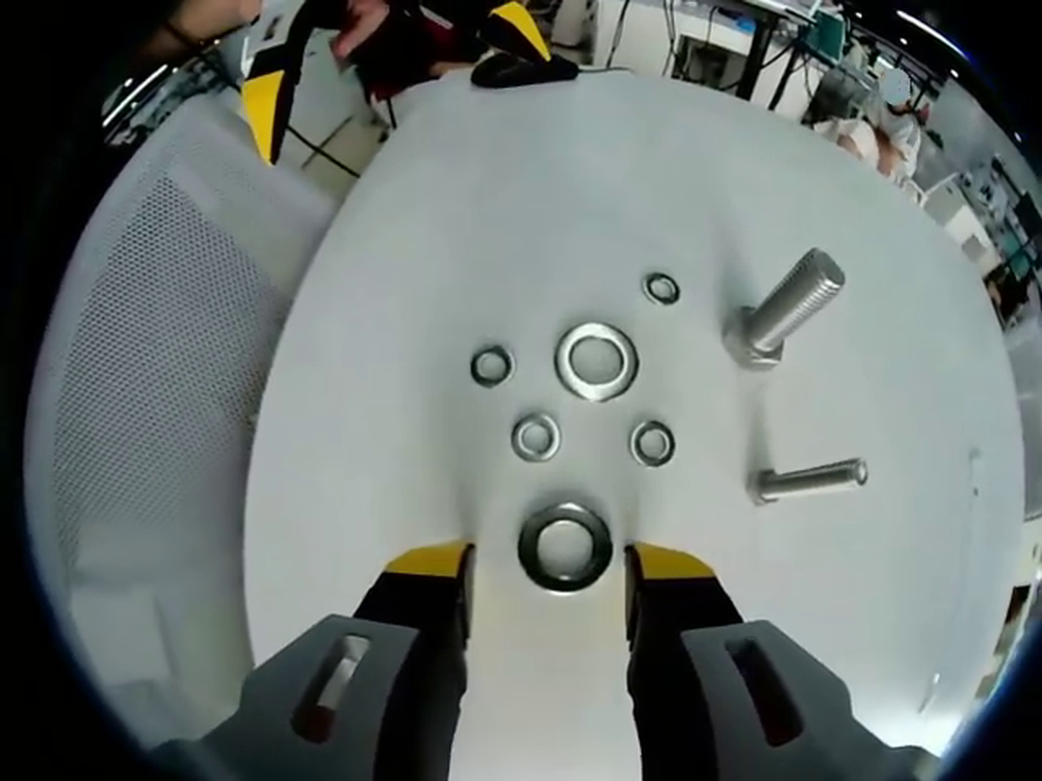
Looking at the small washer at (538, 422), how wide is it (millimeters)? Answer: roughly 19 millimeters
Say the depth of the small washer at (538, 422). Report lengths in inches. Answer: I'd say 5.5 inches.
